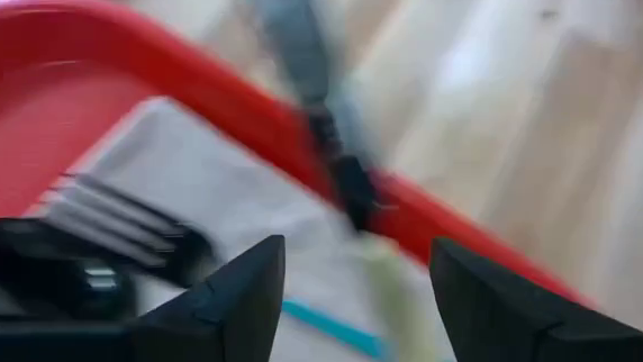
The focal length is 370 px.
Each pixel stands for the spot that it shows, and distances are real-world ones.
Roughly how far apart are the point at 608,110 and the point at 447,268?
0.219m

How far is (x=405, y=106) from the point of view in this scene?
206 mm

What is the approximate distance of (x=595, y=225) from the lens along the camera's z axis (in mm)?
205

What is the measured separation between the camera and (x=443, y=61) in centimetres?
21.9

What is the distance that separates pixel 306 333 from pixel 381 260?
4.7 cm

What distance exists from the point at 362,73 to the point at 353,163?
0.221ft

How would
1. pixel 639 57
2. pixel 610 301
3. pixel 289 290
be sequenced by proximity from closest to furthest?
pixel 289 290 < pixel 610 301 < pixel 639 57

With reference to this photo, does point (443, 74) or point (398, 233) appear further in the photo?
point (443, 74)

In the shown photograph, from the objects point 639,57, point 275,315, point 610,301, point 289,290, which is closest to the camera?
point 275,315

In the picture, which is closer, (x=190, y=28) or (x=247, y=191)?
(x=247, y=191)

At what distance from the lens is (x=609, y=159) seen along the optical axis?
220 mm

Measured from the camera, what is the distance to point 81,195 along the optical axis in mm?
146

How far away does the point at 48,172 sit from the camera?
0.527 ft

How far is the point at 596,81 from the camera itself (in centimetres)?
23.6

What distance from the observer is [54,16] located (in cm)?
16.4

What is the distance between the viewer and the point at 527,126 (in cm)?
21.6

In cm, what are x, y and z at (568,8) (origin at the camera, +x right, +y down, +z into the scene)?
(17.1, -12.0, 25.0)

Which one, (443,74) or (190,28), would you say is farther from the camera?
(443,74)

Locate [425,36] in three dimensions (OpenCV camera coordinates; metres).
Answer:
(0.063, -0.088, 0.222)

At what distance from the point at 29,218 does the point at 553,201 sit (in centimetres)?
25.0

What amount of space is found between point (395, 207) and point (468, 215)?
5.3cm

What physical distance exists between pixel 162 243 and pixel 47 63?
104 mm

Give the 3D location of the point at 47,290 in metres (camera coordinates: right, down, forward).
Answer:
(-0.096, 0.039, 0.127)
